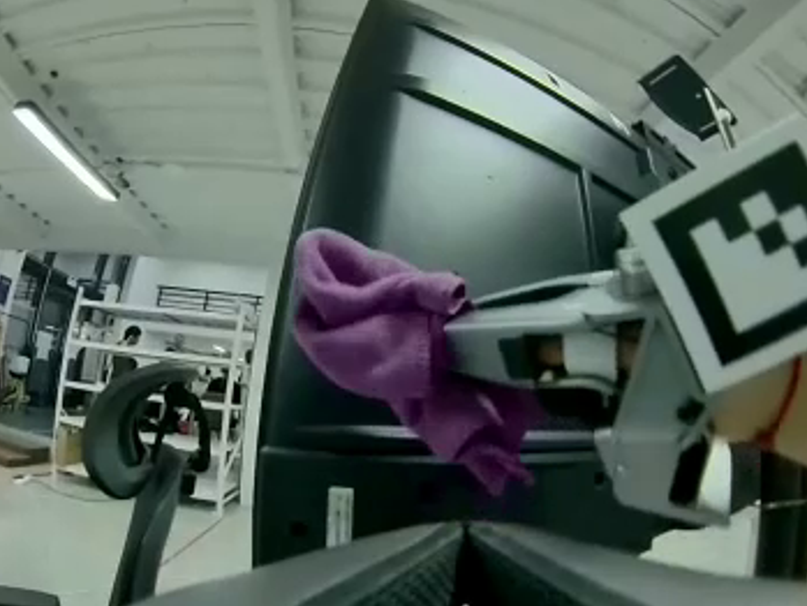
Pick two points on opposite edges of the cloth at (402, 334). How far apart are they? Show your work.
Real size: about 15.5 cm
Edges: (295, 259), (529, 425)
Size in the image = sqrt((529 - 295)^2 + (425 - 259)^2) = 287 px
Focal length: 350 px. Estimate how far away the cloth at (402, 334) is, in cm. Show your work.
Depth = focal length * real size / size in the image = 350 * 15.5 / 287 = 18.9 cm
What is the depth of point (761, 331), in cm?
8.8
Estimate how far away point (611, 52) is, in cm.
137.6
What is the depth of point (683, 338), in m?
0.101
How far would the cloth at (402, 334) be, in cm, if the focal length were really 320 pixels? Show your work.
Depth = focal length * real size / size in the image = 320 * 15.5 / 287 = 17.3 cm
